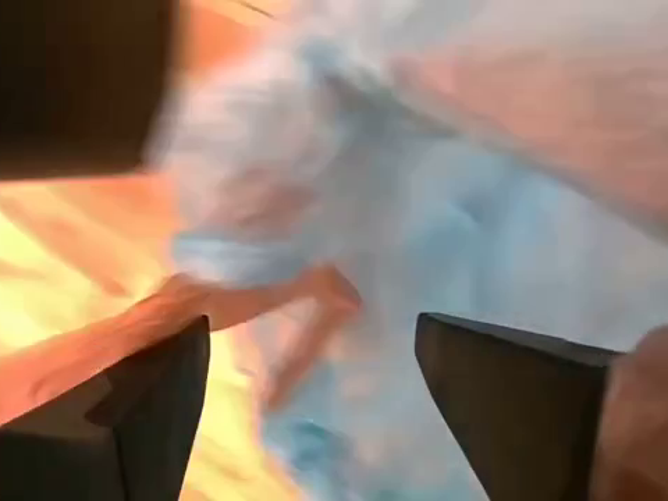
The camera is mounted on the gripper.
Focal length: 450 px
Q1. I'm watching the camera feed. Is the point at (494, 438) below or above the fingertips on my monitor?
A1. Below.

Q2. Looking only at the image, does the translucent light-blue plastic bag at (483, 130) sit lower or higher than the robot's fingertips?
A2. Higher.

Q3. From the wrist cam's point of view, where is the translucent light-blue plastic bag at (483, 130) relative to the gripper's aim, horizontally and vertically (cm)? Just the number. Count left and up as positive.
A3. [-10.4, 3.3]

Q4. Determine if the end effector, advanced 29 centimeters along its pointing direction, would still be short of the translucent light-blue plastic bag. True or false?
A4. False.

